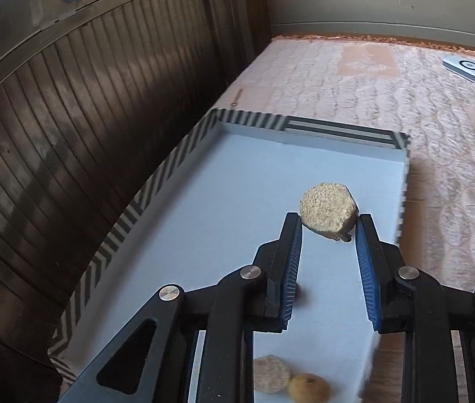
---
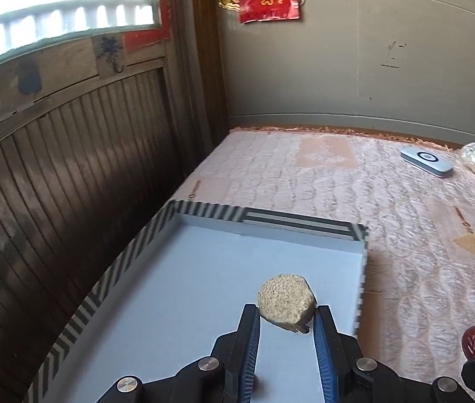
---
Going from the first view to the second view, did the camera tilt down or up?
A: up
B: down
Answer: A
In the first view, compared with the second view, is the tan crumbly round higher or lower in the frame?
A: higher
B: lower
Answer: A
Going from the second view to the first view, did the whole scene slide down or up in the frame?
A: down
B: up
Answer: B
